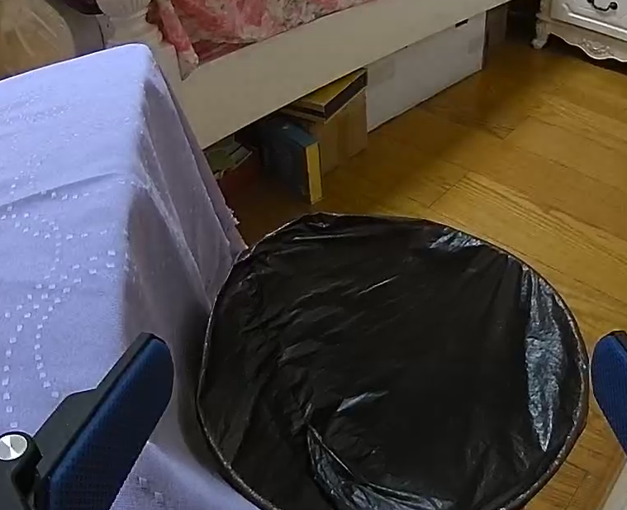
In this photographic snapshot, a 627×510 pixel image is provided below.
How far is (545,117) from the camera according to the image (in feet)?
4.57

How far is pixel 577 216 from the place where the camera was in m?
1.08

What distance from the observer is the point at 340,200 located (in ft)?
3.91

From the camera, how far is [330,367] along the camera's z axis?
1.382 ft

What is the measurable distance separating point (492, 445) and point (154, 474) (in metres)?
0.25

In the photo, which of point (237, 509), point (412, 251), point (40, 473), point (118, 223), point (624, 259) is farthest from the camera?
point (624, 259)

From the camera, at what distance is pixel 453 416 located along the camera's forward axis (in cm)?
37.7

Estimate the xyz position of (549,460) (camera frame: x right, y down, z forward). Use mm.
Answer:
(136, 128, 266)

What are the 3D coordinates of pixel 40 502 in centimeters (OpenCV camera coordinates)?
(-4.1, 3.7, 6.1)

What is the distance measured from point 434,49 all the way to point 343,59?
41.8cm

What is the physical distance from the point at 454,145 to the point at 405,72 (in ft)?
0.82

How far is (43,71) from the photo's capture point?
443 millimetres

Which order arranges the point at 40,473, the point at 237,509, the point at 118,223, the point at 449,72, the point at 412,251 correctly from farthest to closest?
the point at 449,72 → the point at 412,251 → the point at 118,223 → the point at 237,509 → the point at 40,473

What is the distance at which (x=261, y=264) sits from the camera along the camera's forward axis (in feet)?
1.35

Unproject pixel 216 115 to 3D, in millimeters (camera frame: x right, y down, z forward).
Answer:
(-189, -261, 939)

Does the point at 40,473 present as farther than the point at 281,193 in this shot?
No

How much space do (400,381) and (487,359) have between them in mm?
78

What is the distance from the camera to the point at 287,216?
3.796ft

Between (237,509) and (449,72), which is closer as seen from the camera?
(237,509)

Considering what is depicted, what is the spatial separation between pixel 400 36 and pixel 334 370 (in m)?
1.05

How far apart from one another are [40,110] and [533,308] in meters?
0.43

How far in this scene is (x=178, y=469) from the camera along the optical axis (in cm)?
20.4

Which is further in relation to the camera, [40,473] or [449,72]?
[449,72]
